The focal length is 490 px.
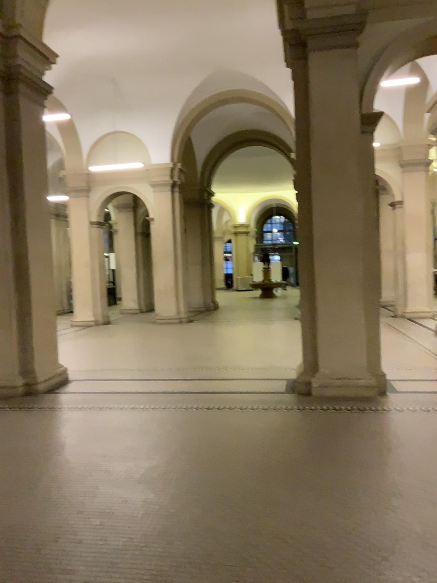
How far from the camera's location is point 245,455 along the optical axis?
3.88 metres

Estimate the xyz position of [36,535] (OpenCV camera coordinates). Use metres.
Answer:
(-1.05, 1.44, 2.80)

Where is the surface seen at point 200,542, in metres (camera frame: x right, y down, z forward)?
(-0.09, 1.41, 2.67)

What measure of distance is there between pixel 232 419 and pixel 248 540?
215 centimetres

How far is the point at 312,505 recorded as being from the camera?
3.03 metres

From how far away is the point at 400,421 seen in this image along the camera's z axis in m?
4.61

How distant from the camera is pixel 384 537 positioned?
265 centimetres

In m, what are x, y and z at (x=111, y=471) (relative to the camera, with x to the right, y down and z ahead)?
(-0.80, 1.40, 3.65)

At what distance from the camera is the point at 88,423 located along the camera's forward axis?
4.77 metres

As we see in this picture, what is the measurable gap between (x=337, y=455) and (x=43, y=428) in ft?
9.09

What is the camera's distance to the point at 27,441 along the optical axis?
4.36 meters

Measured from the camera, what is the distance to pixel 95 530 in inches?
111

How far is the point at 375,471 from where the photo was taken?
138 inches

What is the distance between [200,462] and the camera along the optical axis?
376 cm
